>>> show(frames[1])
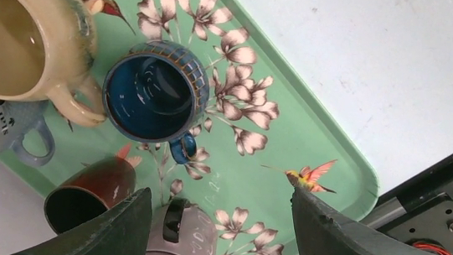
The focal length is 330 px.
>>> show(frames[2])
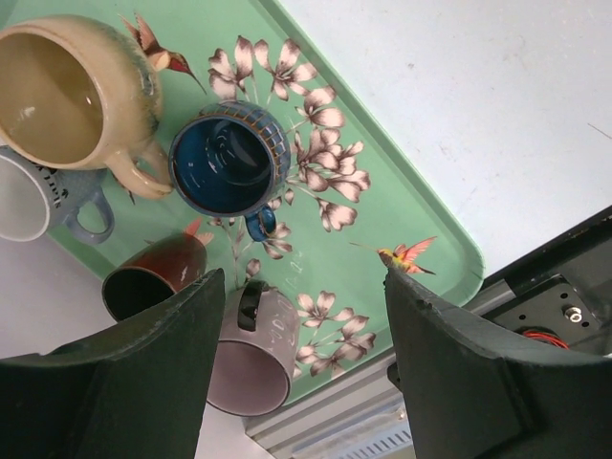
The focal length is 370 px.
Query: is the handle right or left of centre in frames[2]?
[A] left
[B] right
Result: [A]
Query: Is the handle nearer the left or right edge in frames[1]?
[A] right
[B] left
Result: [B]
